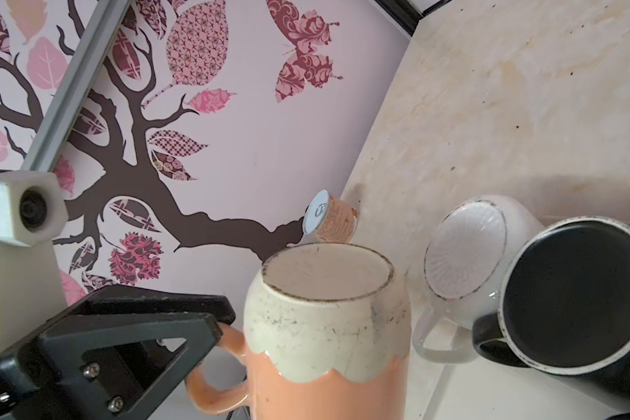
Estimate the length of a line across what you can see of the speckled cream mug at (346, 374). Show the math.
Actual span ~ 9.4 cm
Endpoints: (245, 305), (403, 414)
Span in pixels = sqrt((403 - 245)**2 + (414 - 305)**2) = 192 px
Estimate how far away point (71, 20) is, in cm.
57.2
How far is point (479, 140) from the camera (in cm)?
45.8
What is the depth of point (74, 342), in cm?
18.6
